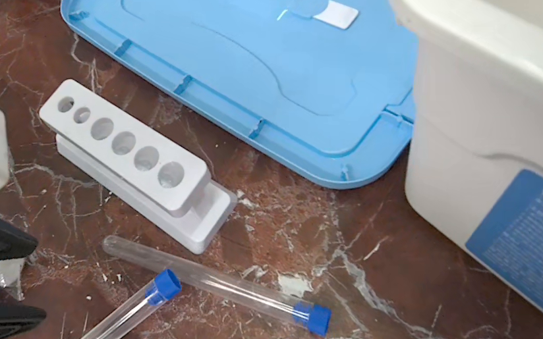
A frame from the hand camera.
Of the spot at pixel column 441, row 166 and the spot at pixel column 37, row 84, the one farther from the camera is the spot at pixel column 37, row 84.
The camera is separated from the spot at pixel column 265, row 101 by 34.3 cm.
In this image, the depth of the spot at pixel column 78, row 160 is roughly 33.7 cm.
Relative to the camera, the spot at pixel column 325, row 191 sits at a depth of 31.4 cm.
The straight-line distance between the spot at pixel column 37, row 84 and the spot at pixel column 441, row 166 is 34.2 cm.
